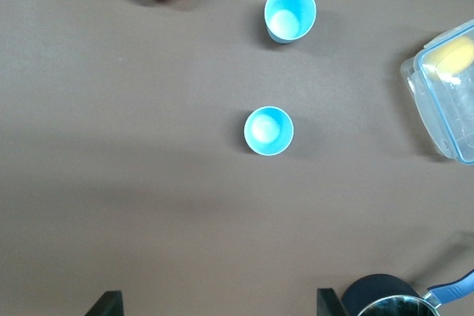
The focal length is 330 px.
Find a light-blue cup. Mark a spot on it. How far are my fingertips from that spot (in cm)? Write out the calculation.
Where the fingertips would meet: at (221, 293), depth ≈ 16.4 cm
Light-blue cup: at (290, 6), depth ≈ 53.7 cm
Forward = object depth − fingertip depth = 53.7 − 16.4 = 37.3 cm
Right of the fingertips ≈ 8.9 cm
Down from the fingertips ≈ -33.3 cm
Straight-line distance = √(forward² + right² + down²) = √(37.3² + 8.9² + (-33.3)²) = 50.8 cm
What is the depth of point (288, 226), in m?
0.626
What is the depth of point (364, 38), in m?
0.561
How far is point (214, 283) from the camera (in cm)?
65.0
